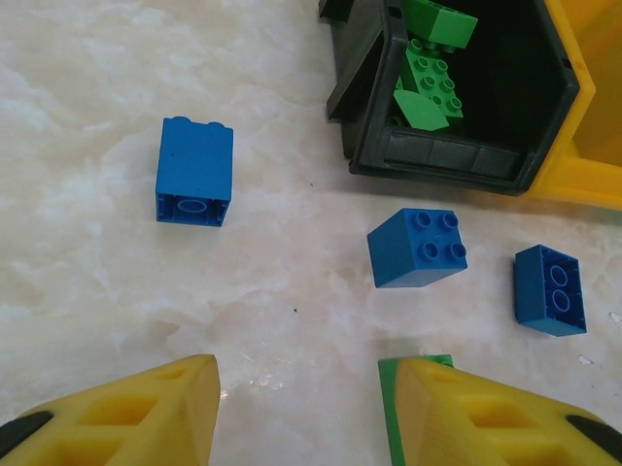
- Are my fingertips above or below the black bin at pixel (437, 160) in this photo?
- below
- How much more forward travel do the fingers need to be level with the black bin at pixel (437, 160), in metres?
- approx. 0.143 metres
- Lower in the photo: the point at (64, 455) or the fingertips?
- the point at (64, 455)
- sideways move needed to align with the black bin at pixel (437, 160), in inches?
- 2.9 inches right
